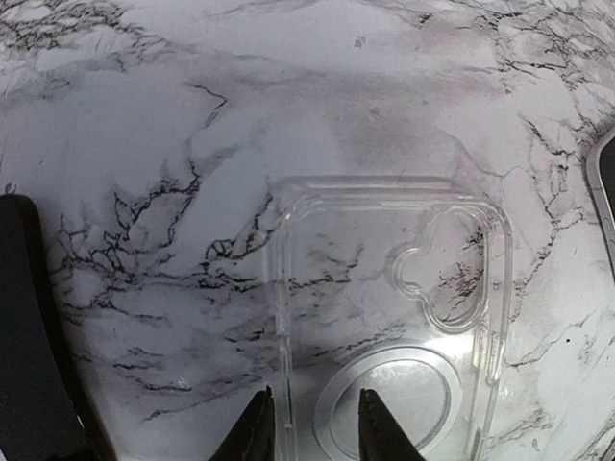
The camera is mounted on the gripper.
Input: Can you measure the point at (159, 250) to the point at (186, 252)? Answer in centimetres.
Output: 1.0
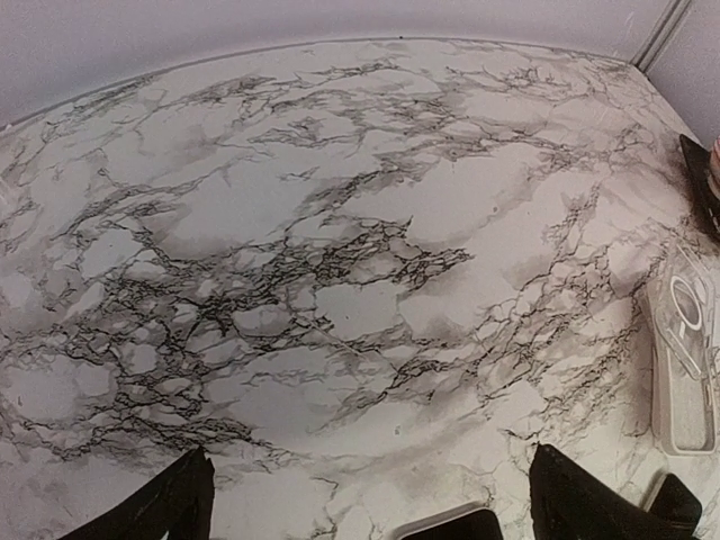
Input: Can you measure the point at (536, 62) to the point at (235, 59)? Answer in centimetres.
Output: 40.8
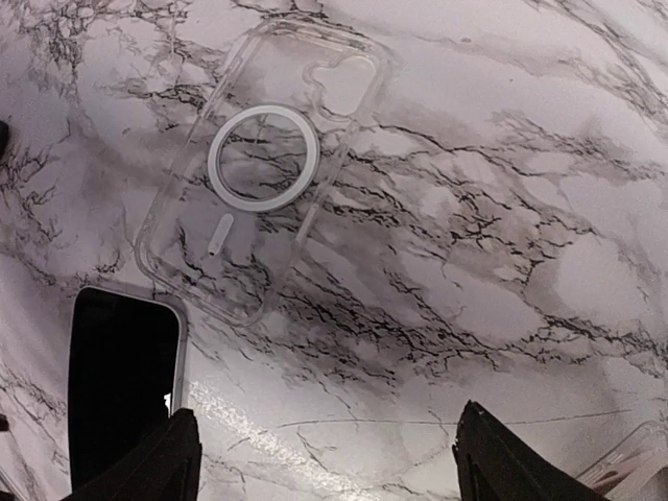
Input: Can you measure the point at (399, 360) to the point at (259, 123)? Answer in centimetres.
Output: 13.1
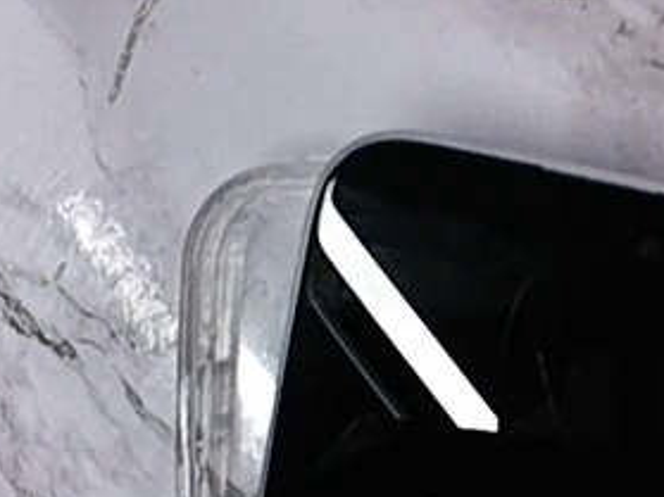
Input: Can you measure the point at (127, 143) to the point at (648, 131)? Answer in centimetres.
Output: 8.3
